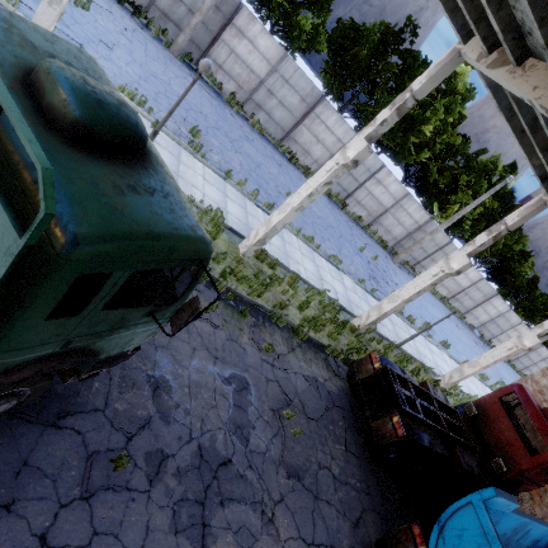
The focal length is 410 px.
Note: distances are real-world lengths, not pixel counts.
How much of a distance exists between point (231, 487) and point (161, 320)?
3.83 m

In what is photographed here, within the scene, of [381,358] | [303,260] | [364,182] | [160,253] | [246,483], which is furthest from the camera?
[364,182]

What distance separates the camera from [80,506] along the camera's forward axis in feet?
16.7

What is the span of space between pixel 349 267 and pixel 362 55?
12604mm

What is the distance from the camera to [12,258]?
2.12 m

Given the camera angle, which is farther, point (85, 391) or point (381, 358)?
point (381, 358)

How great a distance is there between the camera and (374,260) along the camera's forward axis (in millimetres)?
25387

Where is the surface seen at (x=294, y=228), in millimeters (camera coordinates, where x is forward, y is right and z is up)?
(17497, 889, 1841)

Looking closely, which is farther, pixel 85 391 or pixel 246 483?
pixel 246 483

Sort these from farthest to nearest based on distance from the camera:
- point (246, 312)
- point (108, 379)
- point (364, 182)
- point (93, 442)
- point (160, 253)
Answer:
1. point (364, 182)
2. point (246, 312)
3. point (108, 379)
4. point (93, 442)
5. point (160, 253)

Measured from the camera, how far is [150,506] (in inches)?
227

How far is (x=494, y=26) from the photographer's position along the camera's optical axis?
7.75 meters

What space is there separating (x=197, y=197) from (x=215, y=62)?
1194cm

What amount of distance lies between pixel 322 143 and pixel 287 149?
221cm

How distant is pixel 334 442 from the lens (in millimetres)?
10254

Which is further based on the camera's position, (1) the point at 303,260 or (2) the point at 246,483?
(1) the point at 303,260

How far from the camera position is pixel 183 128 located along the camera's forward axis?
616 inches

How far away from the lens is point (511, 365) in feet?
140

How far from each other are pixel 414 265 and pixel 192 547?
97.8ft

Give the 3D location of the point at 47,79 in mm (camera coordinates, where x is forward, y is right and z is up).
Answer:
(3413, -1833, 1558)

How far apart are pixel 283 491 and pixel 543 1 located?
9306mm

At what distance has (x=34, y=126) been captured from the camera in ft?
10.7

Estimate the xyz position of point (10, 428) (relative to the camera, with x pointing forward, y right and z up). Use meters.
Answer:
(5.08, -3.40, -2.01)
